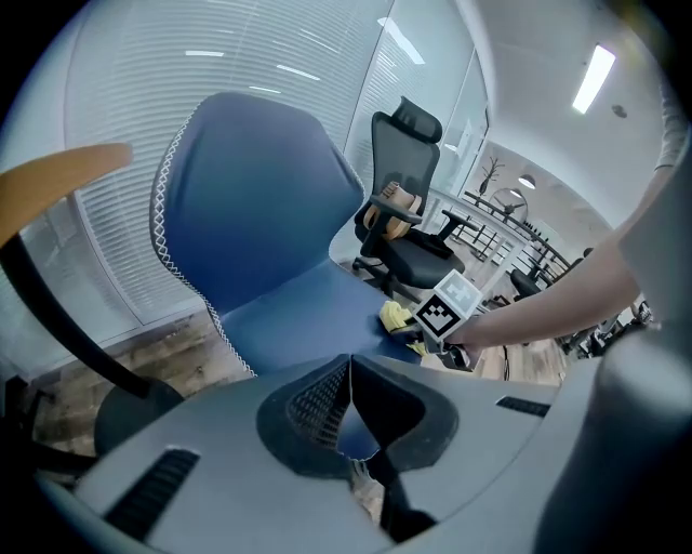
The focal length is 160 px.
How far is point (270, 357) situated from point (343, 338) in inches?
5.80

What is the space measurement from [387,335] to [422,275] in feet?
1.03

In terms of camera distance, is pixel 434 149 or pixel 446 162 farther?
pixel 446 162

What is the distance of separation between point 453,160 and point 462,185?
1327 millimetres

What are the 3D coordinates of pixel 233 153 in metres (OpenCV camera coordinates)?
(-0.164, -0.179, 0.174)

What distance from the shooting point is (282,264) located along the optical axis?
35.9 cm

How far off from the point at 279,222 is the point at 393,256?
1.490 feet

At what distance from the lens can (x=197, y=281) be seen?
7.83 inches

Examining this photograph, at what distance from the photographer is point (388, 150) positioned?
66.3 cm

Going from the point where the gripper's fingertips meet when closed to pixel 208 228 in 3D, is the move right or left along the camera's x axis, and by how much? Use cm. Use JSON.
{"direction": "left", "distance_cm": 20.0}

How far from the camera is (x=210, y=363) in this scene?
0.51 m

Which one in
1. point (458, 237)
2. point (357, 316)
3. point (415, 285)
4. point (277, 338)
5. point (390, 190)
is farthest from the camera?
point (458, 237)

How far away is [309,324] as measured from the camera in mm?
335

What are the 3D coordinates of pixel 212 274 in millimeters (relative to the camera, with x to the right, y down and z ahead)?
(-216, -4, 220)

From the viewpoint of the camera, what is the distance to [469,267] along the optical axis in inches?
78.49

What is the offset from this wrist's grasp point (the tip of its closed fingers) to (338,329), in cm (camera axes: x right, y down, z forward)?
(-2.4, 6.2, 23.4)

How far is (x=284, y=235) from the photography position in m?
0.32

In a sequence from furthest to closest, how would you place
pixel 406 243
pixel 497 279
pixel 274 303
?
1. pixel 497 279
2. pixel 406 243
3. pixel 274 303

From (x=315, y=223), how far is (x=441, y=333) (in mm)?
344

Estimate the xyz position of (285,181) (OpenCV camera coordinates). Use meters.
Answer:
(-0.112, -0.177, 0.268)

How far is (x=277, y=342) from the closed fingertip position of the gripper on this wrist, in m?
0.23

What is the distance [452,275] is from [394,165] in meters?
0.73

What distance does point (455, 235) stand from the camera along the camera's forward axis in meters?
2.85

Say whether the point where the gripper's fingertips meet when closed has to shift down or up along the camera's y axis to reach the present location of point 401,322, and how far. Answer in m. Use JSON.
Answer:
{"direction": "down", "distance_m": 0.047}

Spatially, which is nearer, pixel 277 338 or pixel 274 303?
pixel 277 338

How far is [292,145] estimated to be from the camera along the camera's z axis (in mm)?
251
